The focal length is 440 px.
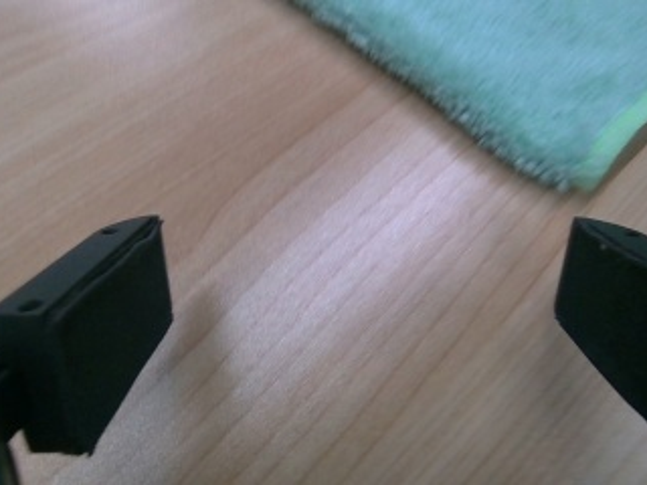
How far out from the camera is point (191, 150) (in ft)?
0.433

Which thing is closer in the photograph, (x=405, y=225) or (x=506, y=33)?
(x=405, y=225)

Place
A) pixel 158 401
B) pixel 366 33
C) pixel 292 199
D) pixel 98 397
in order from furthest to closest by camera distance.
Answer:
pixel 366 33
pixel 292 199
pixel 158 401
pixel 98 397

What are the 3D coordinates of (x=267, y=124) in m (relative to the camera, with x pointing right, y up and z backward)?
(-0.017, 0.036, -0.135)

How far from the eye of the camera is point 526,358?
106mm

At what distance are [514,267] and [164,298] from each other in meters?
0.087

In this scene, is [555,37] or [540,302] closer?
[540,302]

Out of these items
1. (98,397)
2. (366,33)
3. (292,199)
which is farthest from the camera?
(366,33)

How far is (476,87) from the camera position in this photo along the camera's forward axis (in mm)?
132

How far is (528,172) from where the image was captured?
0.126 meters

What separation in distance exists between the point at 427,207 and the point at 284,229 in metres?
0.041

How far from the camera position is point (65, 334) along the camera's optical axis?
63 millimetres

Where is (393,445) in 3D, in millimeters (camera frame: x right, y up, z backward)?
(16, -46, -99)

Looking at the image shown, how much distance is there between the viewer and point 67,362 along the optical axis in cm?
6.3

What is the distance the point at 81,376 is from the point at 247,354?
4.6 cm

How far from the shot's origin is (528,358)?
0.106 m

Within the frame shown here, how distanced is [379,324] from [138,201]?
0.075 meters

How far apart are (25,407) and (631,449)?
0.121 m

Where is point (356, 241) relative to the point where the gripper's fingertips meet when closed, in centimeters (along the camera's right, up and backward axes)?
(-0.4, 0.2, -0.8)

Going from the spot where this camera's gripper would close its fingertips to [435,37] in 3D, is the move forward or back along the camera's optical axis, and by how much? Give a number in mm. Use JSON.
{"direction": "forward", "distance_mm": 31}

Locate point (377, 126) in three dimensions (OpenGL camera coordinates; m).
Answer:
(0.016, 0.036, -0.134)

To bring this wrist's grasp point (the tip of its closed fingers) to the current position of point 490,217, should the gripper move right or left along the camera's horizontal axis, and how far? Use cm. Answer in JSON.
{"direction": "right", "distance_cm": 3.4}

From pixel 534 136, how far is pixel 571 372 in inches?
2.59

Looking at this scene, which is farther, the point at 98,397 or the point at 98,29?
the point at 98,29

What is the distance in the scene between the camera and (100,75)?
144mm

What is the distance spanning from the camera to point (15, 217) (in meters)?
0.124

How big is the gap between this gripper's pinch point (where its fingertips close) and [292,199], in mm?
29
